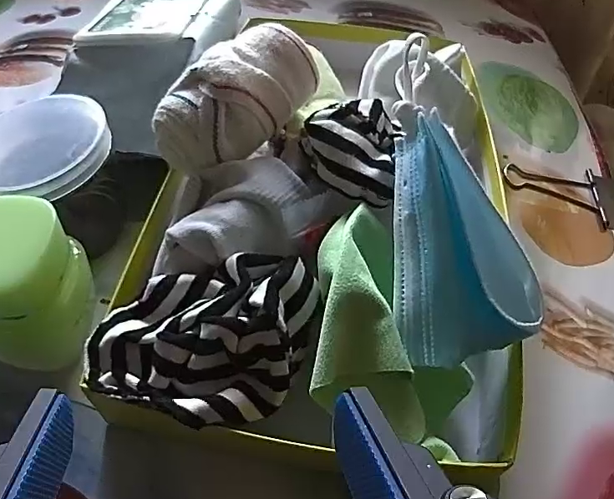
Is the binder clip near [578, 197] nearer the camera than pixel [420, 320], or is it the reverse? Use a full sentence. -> Weighing the binder clip near [578, 197] against pixel [420, 320] for camera distance, the nearer is pixel [420, 320].
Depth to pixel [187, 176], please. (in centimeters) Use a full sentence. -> The distance between the camera and pixel [187, 176] comes out to 21.8 centimetres.
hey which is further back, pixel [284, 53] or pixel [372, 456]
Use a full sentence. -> From the camera's viewpoint, the farther of pixel [284, 53] and pixel [372, 456] is pixel [284, 53].
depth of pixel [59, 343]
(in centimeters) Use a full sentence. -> The image puts pixel [59, 343] at a depth of 18.6 centimetres.
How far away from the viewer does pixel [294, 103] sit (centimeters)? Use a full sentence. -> Seen from the camera, pixel [294, 103] lies at a depth of 22.7 centimetres.
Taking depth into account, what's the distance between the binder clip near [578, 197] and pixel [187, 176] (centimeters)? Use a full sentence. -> The vector from the binder clip near [578, 197] to pixel [187, 176] has a length of 23.3 centimetres.
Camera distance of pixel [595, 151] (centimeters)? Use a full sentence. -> Seen from the camera, pixel [595, 151] lies at a depth of 32.1 centimetres.
